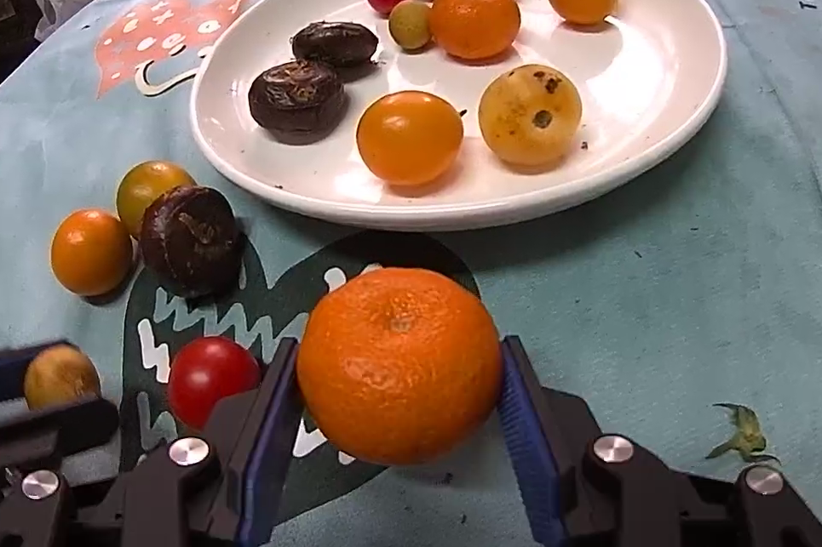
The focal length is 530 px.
For the large orange seen at (398, 360), the width is 43 mm.
Of the white plate seen at (648, 76) and the large orange seen at (398, 360), the camera is farther from the white plate.
The estimated depth of the speckled yellow fruit seen at (61, 375) from the camera is 126 mm.
